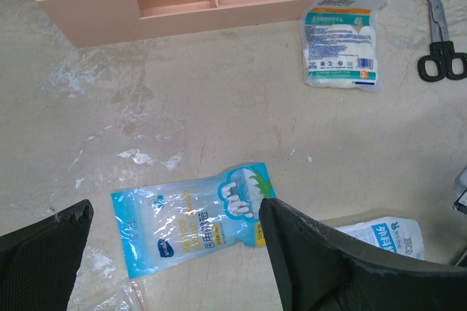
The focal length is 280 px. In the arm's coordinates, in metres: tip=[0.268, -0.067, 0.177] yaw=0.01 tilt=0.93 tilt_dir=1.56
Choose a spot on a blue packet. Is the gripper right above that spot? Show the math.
Blue packet: pixel (183, 218)
Going straight down, the gripper lands at: (184, 196)
Gap right in the image ≈ -0.001 m
Gap up in the image ≈ -0.024 m
Image right, in the arm's axes = (cos(yaw), sin(yaw)) = (cos(0.01), sin(0.01)) = (1.000, 0.010)
Image up, in the arm's axes = (-sin(yaw), cos(yaw)) = (-0.010, 1.000)
Move = gap right * image right + gap up * image up = -0.001 * (1.000, 0.010) + (-0.024) * (-0.010, 1.000) = (-0.001, -0.024) m
Goal = tip + move = (0.268, -0.067) + (-0.001, -0.024) = (0.267, -0.091) m
Distance to move = sqrt((-0.001)^2 + (-0.024)^2) = 0.024 m
Lined up (within 0.02 m)? 0.024 >= 0.02, so no
